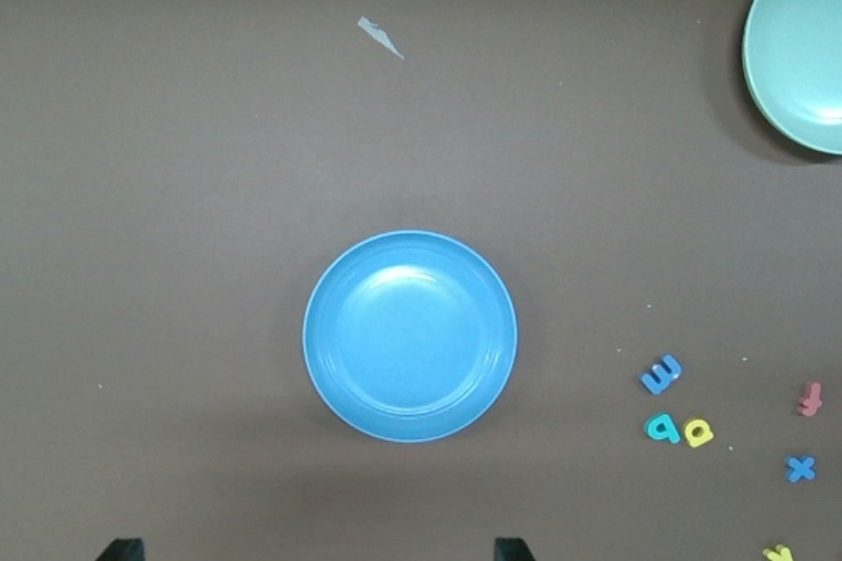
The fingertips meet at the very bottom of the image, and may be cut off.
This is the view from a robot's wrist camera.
Homework: given the wrist camera view, must the robot's hand move up or down to point directly at the blue plate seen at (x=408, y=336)?
up
Robot, how far forward along the approach axis is the blue plate from your fingertips?
402 mm
Do I correct left or right to get aligned with the blue plate?
right
